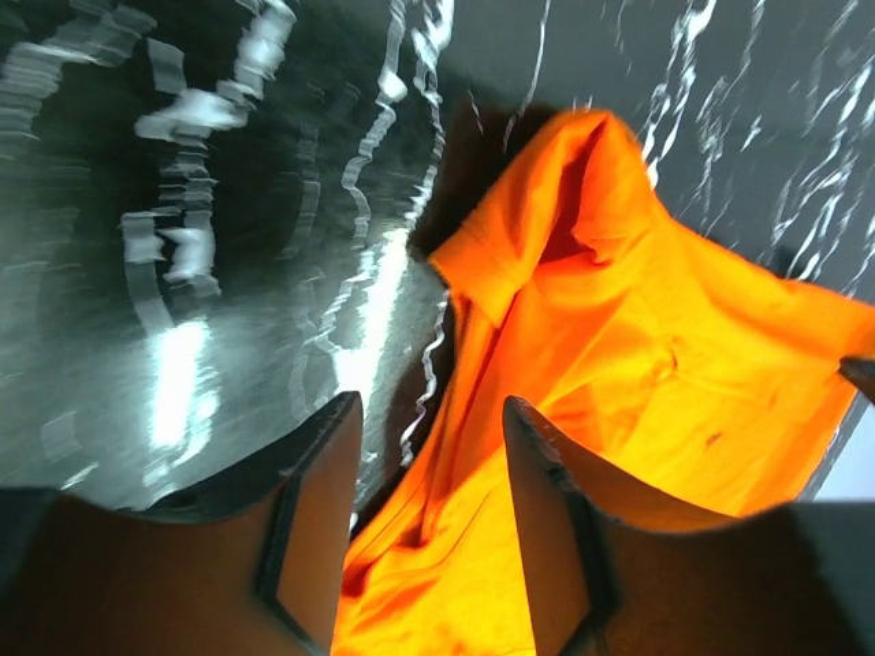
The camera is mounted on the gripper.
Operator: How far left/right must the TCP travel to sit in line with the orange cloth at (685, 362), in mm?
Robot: I'd say 150 mm right.
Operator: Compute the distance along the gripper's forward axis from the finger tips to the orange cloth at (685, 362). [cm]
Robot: The orange cloth at (685, 362): 11.3 cm.
